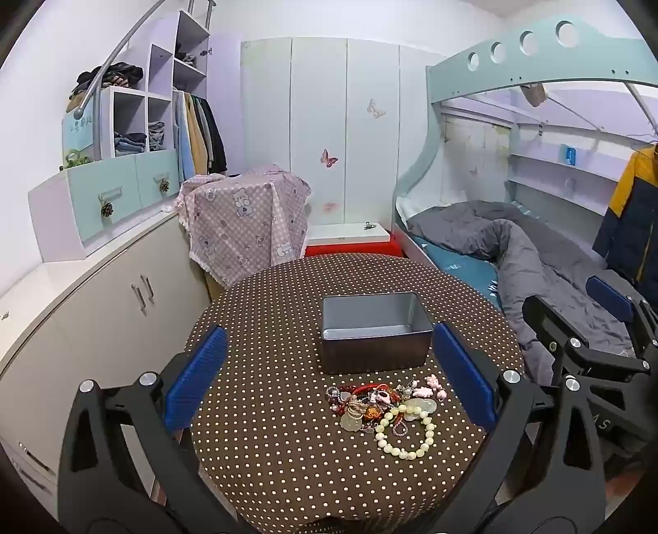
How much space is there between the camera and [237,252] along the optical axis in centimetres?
112.5

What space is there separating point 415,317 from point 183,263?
1.023 metres

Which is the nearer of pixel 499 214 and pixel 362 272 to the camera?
pixel 362 272

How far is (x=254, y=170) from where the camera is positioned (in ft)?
5.223

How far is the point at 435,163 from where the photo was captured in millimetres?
1728

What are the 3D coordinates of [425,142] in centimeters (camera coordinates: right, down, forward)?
(70.2, -82.6, 165.3)

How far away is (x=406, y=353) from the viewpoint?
0.292m

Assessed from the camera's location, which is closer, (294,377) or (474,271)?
(294,377)

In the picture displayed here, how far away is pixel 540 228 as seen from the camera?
1.108 m

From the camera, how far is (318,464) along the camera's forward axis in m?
0.190

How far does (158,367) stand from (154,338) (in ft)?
0.371

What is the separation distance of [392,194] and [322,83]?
959mm

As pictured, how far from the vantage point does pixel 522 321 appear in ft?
2.108

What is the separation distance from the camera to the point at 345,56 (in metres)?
1.373

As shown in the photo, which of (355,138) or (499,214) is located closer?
(499,214)

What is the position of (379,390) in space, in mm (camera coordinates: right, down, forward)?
(57, 156, 259)

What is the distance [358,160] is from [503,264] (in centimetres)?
119.5
